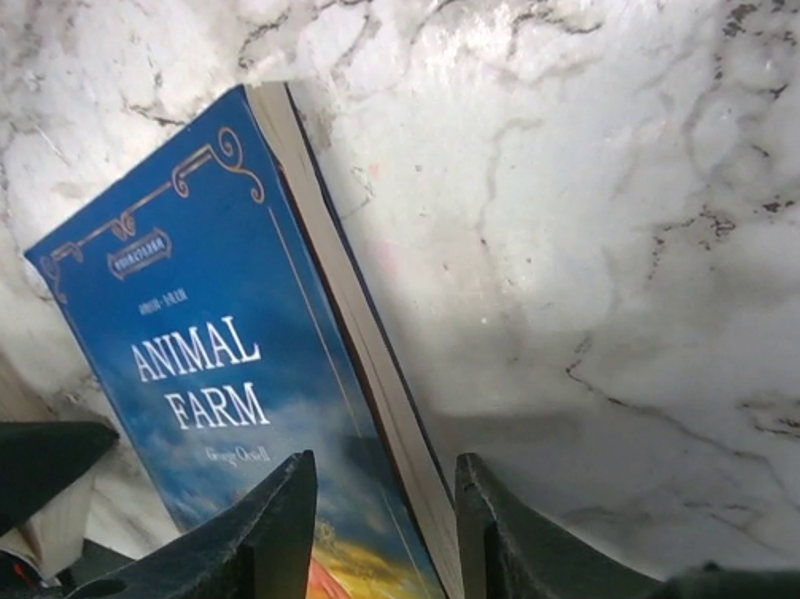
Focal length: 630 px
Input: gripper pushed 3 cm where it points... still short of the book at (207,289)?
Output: Yes.
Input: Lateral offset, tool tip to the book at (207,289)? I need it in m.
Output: 0.05 m left.
